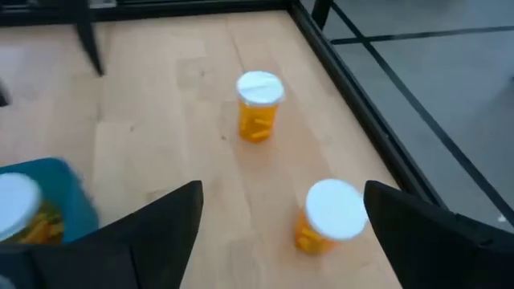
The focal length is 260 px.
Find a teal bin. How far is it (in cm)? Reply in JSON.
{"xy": [49, 171], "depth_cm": 18.7}
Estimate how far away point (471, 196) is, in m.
1.278
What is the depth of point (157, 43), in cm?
37.9
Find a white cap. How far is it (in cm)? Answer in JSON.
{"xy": [334, 205], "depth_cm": 18.5}
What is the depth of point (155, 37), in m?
0.388
